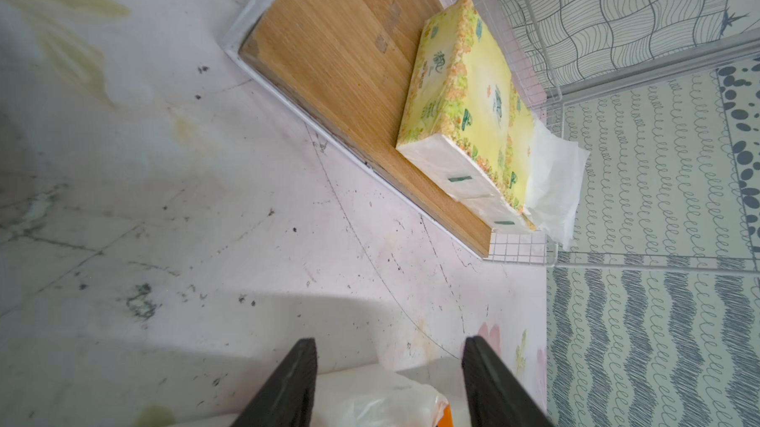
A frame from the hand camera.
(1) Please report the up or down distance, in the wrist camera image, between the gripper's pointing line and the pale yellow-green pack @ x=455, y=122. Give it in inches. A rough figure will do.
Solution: 2 in up
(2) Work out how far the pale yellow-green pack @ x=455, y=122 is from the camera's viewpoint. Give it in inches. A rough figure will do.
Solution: about 7 in
